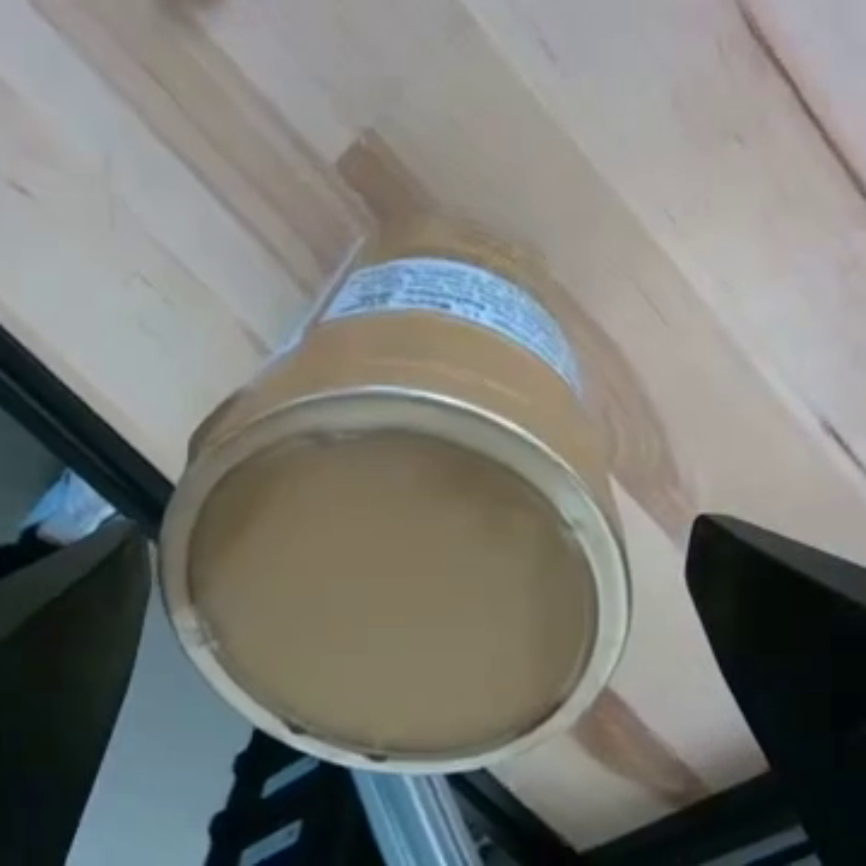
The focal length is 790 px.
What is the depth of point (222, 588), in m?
0.10
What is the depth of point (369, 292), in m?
0.12
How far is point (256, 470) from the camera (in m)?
0.09
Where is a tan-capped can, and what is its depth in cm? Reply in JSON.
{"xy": [398, 580], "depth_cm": 9.6}
